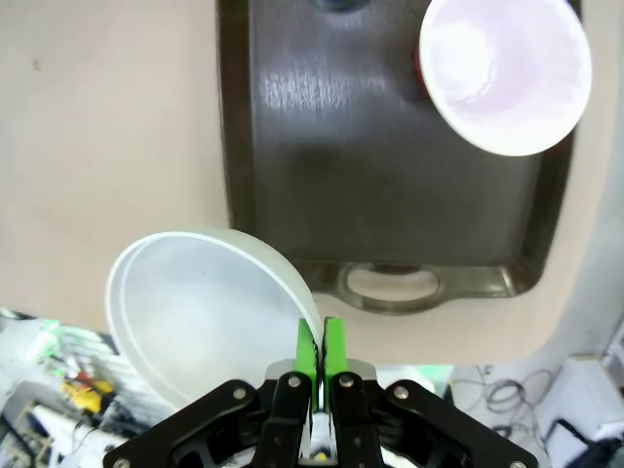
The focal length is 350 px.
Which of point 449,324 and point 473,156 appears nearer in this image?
point 473,156

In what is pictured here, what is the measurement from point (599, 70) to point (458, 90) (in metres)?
0.15

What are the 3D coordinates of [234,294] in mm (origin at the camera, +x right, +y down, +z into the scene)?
(-43, 28, 182)

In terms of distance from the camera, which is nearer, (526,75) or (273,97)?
(526,75)

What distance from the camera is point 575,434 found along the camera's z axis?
1.32 m

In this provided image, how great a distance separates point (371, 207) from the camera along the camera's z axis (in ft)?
0.98

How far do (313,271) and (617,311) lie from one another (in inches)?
76.29

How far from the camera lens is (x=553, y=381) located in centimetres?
162.7

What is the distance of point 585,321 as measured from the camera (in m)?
1.41

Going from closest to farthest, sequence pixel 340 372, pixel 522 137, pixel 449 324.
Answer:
pixel 340 372, pixel 522 137, pixel 449 324

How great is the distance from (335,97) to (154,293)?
0.629ft

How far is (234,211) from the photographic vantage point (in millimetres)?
286

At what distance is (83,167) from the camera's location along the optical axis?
1.004 feet

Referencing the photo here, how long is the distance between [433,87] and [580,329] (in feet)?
6.28

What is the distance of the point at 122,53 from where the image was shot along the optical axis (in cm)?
25.2

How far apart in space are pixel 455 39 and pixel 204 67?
0.20 meters

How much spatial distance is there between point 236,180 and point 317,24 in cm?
14.0

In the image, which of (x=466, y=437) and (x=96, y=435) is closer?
(x=466, y=437)

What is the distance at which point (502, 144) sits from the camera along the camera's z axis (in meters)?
0.16

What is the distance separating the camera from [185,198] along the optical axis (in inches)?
12.30

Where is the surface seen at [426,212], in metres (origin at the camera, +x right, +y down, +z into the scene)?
(0.094, -0.026, 0.294)

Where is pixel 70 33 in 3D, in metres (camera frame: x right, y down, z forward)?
(-0.241, -0.203, 0.241)

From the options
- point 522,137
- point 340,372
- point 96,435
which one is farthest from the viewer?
point 96,435
